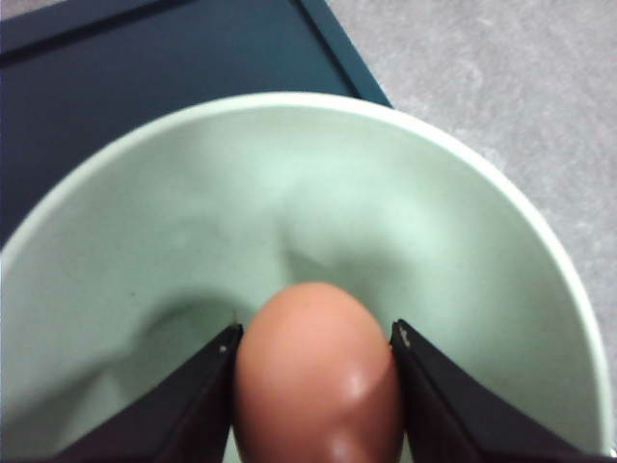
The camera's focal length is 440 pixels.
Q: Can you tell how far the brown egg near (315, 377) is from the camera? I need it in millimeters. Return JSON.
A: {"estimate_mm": 96}
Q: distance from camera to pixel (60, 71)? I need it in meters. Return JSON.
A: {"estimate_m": 0.157}
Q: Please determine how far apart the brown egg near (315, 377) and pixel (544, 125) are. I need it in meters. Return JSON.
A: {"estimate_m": 0.168}
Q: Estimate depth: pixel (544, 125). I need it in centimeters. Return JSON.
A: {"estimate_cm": 20.2}
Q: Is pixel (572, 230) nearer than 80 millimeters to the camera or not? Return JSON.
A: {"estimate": false}
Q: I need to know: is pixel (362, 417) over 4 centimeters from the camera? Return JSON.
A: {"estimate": true}
